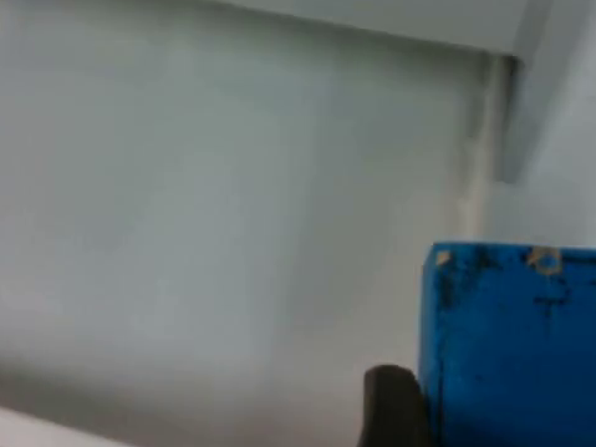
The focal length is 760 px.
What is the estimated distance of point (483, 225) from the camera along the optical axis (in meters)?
0.330

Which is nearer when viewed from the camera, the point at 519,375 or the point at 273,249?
the point at 519,375

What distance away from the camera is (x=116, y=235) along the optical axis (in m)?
0.341

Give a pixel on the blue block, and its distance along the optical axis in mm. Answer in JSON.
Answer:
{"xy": [555, 370], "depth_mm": 100}

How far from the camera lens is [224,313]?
1.064 feet

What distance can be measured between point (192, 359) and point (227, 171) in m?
0.088

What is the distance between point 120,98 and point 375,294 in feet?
0.511

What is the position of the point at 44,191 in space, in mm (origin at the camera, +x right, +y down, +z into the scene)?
(-118, -15, 352)

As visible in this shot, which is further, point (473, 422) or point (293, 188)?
point (293, 188)

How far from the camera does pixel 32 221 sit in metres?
0.347

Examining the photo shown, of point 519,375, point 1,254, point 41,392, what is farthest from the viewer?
point 1,254

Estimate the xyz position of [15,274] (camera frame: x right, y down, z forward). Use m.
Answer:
(-0.125, 0.023, 0.337)

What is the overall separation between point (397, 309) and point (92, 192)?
5.86 inches

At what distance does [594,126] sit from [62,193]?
244 millimetres

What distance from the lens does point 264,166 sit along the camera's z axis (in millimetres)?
349

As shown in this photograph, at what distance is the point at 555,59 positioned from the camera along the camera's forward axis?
0.295 m

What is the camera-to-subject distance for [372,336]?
31.6 cm

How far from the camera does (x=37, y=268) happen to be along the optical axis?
13.30 inches
